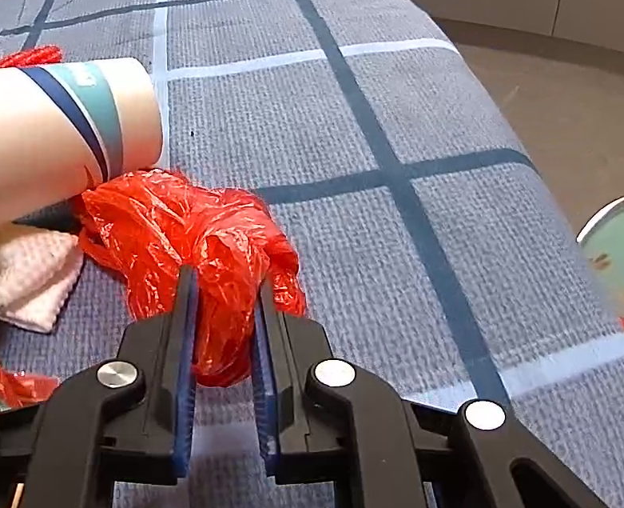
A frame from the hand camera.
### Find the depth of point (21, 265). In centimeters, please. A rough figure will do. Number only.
17

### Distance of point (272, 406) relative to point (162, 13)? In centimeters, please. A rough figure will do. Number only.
33

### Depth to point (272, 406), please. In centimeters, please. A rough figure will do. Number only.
8

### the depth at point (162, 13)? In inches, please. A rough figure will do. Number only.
13

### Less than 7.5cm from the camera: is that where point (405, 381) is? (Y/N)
N

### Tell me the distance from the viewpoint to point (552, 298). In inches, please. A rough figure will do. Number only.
7

